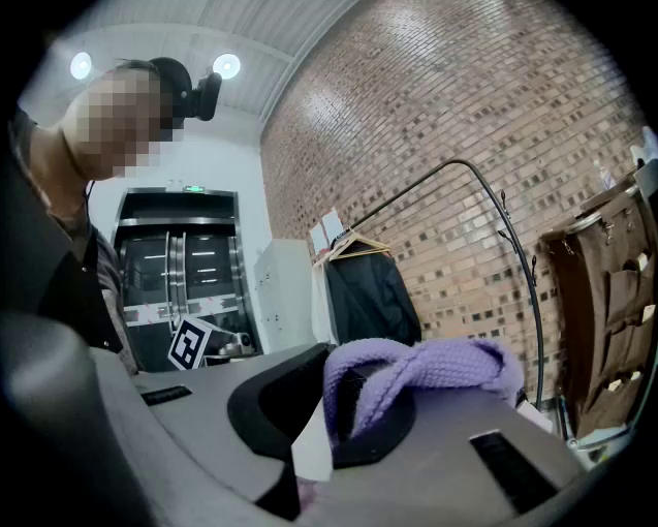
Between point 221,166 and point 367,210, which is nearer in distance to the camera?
point 367,210

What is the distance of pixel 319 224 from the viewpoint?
5.435ft

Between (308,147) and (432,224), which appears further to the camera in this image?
(308,147)

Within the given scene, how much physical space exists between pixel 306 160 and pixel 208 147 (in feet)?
8.979

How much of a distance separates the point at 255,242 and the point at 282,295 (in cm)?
145.4

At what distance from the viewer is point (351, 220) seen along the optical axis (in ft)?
4.374

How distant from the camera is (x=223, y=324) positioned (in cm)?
191.1

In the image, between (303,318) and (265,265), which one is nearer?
(303,318)

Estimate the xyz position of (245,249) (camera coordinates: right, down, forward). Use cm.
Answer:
(-135.7, -22.6, 235.4)

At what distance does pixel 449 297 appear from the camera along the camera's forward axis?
79.8 centimetres

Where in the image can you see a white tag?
(312,450)

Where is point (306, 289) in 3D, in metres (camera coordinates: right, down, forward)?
(-0.243, 0.282, 1.642)

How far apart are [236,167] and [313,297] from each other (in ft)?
10.849

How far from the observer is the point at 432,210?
84.0cm

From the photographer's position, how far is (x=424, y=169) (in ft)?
2.745

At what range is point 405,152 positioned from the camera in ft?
2.966

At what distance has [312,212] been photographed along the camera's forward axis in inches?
68.43

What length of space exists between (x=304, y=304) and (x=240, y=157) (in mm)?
3493
